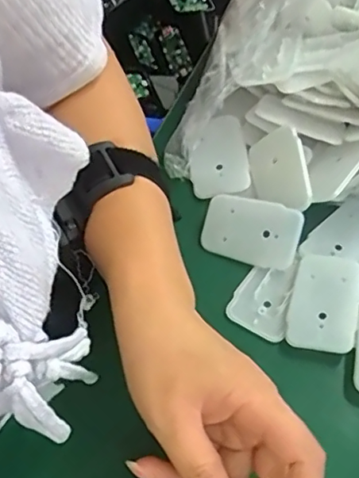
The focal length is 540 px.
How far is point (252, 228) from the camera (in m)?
0.373
